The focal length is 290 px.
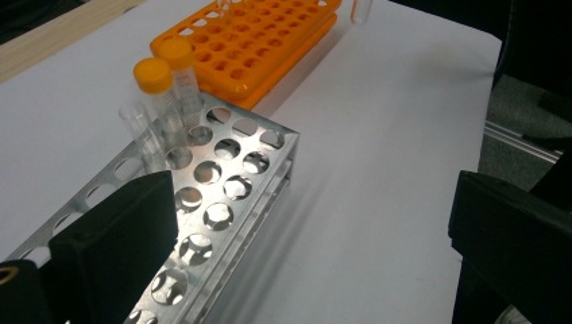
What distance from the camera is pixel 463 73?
0.401 m

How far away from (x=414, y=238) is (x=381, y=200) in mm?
45

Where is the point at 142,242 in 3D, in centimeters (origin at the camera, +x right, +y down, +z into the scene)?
(-3.6, 2.0, 7.2)

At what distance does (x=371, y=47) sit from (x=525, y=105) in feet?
4.461

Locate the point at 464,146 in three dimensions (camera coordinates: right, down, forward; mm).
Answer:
(203, -18, 331)

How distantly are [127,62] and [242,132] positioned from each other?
0.772 ft

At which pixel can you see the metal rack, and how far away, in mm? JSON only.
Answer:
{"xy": [230, 176], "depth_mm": 198}

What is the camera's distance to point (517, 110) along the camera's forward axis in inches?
52.23

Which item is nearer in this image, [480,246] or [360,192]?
[480,246]

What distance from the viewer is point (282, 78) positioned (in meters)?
0.365

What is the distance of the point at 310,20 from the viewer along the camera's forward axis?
0.358 m

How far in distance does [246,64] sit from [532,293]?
296 mm

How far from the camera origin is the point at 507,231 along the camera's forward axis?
0.070 meters

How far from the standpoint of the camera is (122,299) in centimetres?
6.6

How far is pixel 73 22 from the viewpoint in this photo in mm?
426

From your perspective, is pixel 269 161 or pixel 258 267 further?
pixel 258 267

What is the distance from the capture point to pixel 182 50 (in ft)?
0.608

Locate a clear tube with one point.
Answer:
(139, 131)

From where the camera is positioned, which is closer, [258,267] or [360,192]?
[258,267]
